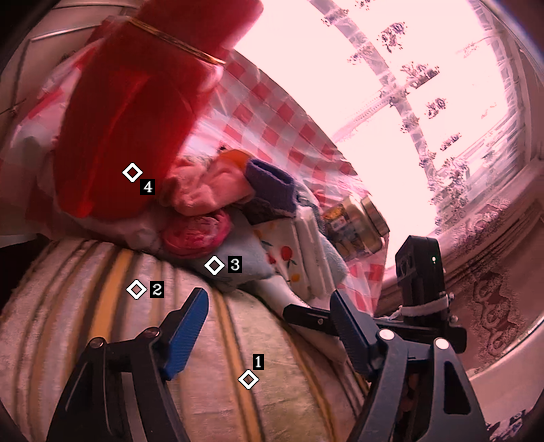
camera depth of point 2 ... 119 mm
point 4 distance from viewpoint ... 133 mm
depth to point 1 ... 108 mm
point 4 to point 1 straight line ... 170 mm
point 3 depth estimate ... 183 mm
